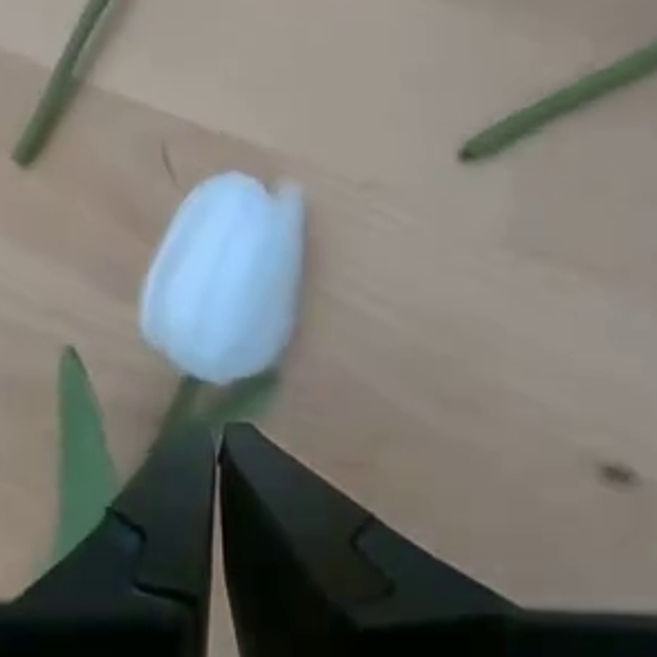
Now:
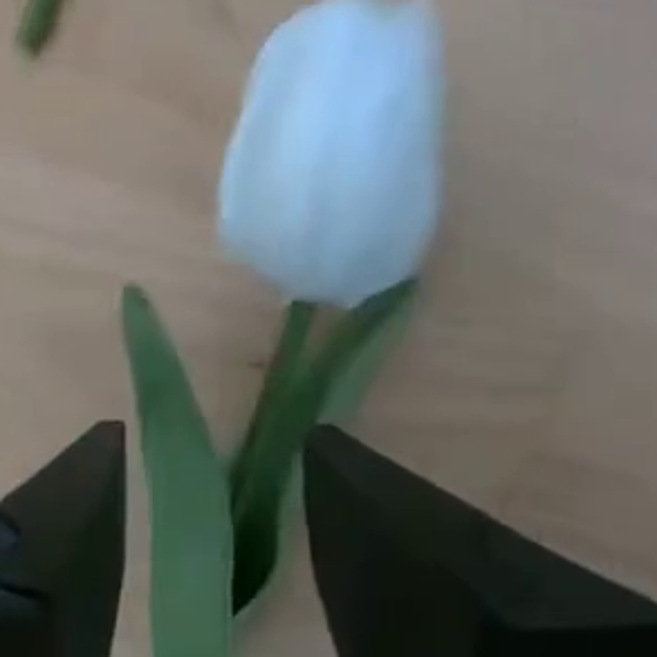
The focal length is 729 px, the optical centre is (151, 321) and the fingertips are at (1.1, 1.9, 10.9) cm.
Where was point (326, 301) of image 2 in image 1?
[205, 378]
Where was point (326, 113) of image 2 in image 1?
[214, 249]
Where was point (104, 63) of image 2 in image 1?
[73, 182]
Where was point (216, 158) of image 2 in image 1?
[144, 265]
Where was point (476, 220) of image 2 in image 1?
[323, 343]
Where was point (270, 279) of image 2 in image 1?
[169, 356]
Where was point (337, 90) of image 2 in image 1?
[223, 236]
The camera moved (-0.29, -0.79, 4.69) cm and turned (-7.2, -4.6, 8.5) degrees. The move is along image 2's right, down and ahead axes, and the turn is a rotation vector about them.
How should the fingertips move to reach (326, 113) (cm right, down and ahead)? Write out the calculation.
Same point in image 1: (214, 249)
Lens distortion: small
Corrected for the turn = (214, 249) rotated by (7.2, 4.6, -8.5) degrees = (257, 141)
Parallax in x = 257 − 326 = -69 px
Pixels from centre = 257 − 151 = 106 px
Depth = (focal length × move right − pixels from centre × move ahead) / parallax = (729 × (-0.29) − 106 × 4.69) / (-69) = (-211.41 − 497.14) / (-69) = -708.55 / (-69) = 10.3 cm
Right of the camera = (x − centre x) × depth / focal length = (326 − 151) × 10.3 / 729 = 2.5 cm
Down from the camera = (y − centre y) × depth / focal length = (113 − 321) × 10.3 / 729 = -2.9 cm
From the fingertips = (right, down, depth) − fingertips = (2.5, -2.9, 10.3) − (1.1, 1.9, 10.9) = (1.4, -4.8, -0.6) cm
Is that point where the fingertips would close? no
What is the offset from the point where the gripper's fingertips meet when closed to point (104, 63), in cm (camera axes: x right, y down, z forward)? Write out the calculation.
Same point in image 1: (73, 182)
Lens distortion: small
Corrected for the turn = (73, 182) rotated by (7.2, 4.6, -8.5) degrees = (103, 95)
Parallax in y = 95 − 63 = 32 px
Pixels from centre = 95 − 321 = -226 px
Depth = (focal length × move down − pixels from centre × move ahead) / parallax = (729 × (-0.79) − (-226) × 4.69) / 32 = (-575.91 − (-1059.94)) / 32 = 484.03 / 32 = 15.1 cm
Right of the camera = (x − centre x) × depth / focal length = (104 − 151) × 15.1 / 729 = -1.0 cm
Down from the camera = (y − centre y) × depth / focal length = (63 − 321) × 15.1 / 729 = -5.3 cm
From the fingertips = (right, down, depth) − fingertips = (-1.0, -5.3, 15.1) − (1.1, 1.9, 10.9) = (-2.1, -7.2, 4.2) cm
Is that point where the fingertips would close? no
